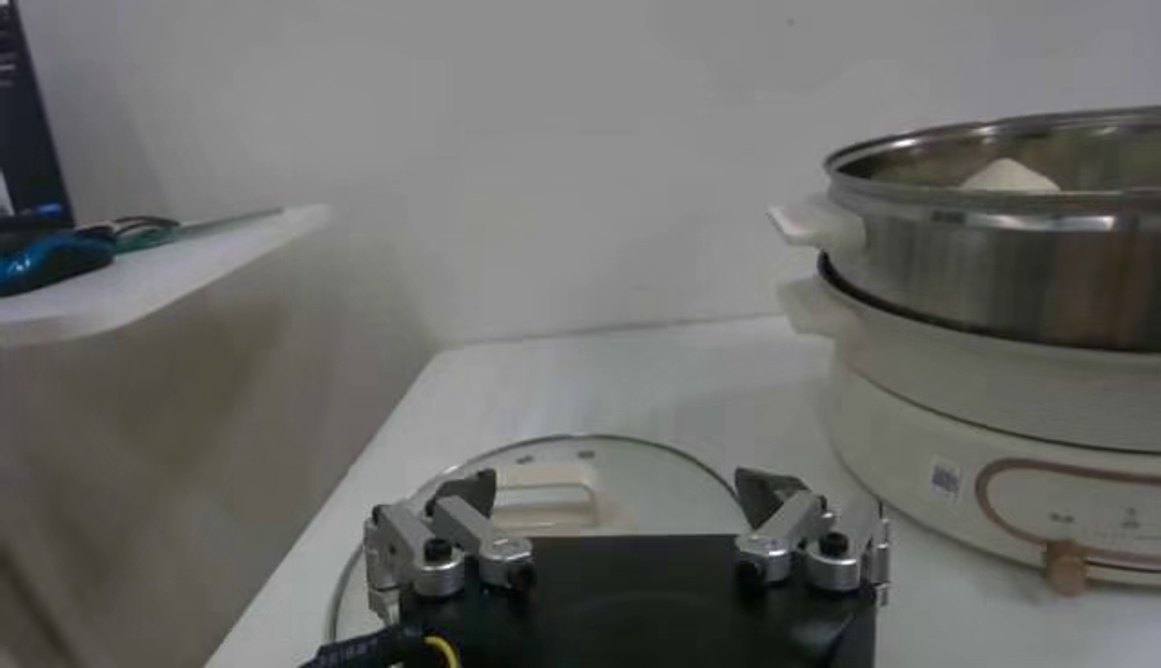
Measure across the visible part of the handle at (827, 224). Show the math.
Actual size ≈ 5.5 cm
Edges: (775, 224), (864, 224)
Size in pixels = 864 - 775 = 89 px
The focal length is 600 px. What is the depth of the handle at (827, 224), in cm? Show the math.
Distance from the camera = focal length × actual size / size in pixels = 600 × 5.5 / 89 = 37.1 cm
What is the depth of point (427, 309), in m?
0.775
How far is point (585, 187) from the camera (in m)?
0.697
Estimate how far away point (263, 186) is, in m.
0.732
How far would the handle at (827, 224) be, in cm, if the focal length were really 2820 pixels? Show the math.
Distance from the camera = focal length × actual size / size in pixels = 2820 × 5.5 / 89 = 174.3 cm
